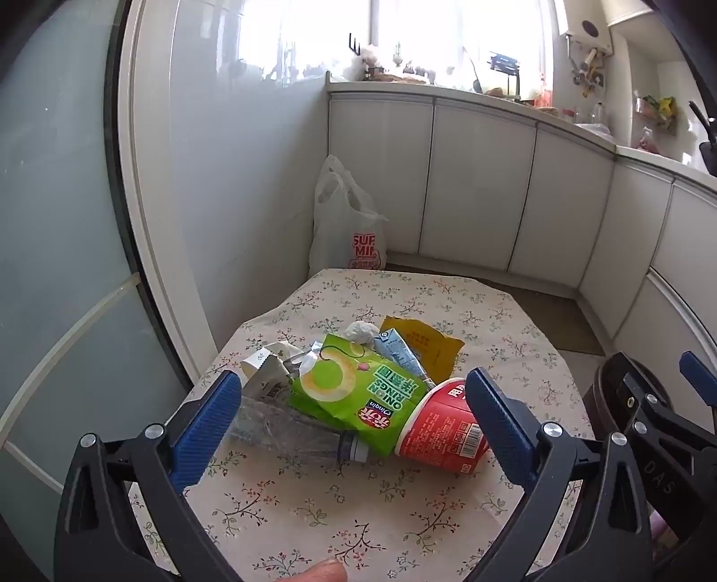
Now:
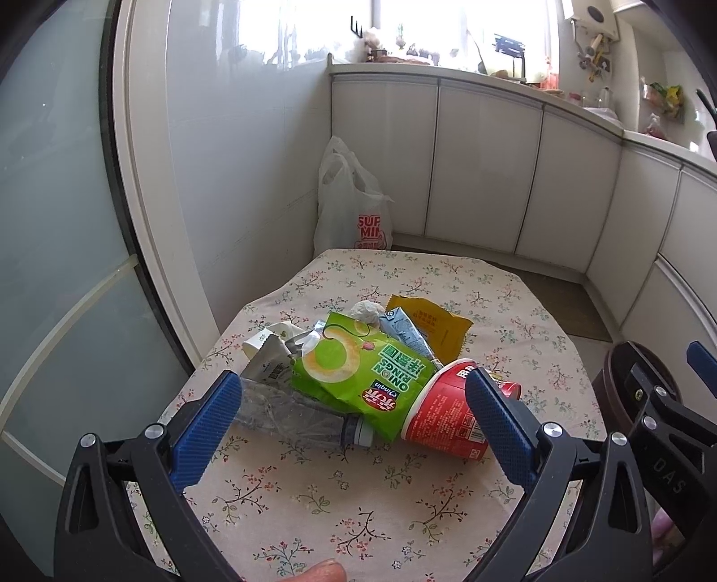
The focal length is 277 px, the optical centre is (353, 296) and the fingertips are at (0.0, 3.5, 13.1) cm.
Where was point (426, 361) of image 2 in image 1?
[419, 381]
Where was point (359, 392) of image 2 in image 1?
[354, 411]
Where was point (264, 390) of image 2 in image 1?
[263, 407]
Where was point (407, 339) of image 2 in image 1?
[401, 359]
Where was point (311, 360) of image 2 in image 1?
[308, 380]
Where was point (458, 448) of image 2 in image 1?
[450, 463]
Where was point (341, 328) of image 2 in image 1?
[337, 349]
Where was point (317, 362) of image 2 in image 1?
[314, 382]
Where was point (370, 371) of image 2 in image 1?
[365, 390]
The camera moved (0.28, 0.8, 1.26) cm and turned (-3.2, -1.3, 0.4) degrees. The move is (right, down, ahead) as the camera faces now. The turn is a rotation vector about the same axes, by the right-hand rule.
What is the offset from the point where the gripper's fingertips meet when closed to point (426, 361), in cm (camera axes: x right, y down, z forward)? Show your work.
Same point in image 1: (419, 381)
Lens distortion: small
Corrected for the turn = (419, 381) rotated by (3.2, 1.3, -0.4) degrees = (425, 364)
Parallax in y = 364 - 361 = 3 px, too small to triangulate
Depth: about 28.7 cm
Right of the camera: about 8.0 cm
Down from the camera: about 7.1 cm
From the fingertips = (right, down, depth) - fingertips = (8.0, 7.1, 28.7) - (0.0, 3.5, 13.1) = (8.0, 3.6, 15.6) cm
Between the fingers? no
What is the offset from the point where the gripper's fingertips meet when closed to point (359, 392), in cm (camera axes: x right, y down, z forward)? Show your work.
Same point in image 1: (354, 411)
Lens distortion: small
Corrected for the turn = (354, 411) rotated by (3.2, 1.3, -0.4) degrees = (361, 393)
Parallax in x = 361 - 359 = 2 px, too small to triangulate
Depth: about 25.1 cm
Right of the camera: about 0.6 cm
Down from the camera: about 9.1 cm
From the fingertips = (right, down, depth) - fingertips = (0.6, 9.1, 25.1) - (0.0, 3.5, 13.1) = (0.6, 5.6, 12.0) cm
Between the fingers? no
